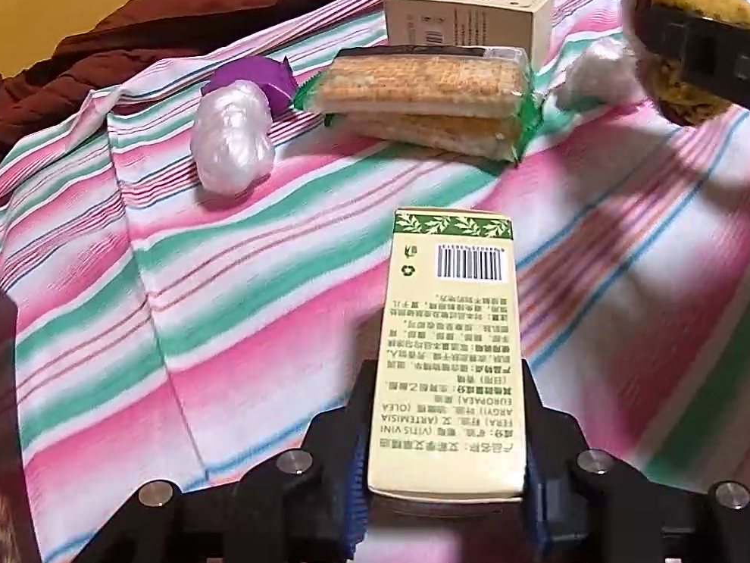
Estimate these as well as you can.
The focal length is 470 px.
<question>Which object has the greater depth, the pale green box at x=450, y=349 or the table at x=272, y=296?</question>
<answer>table</answer>
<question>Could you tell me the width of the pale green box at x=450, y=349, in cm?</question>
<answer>3</answer>
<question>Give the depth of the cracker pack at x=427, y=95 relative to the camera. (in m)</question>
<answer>0.19</answer>
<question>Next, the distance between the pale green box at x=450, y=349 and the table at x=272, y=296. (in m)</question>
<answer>0.09</answer>
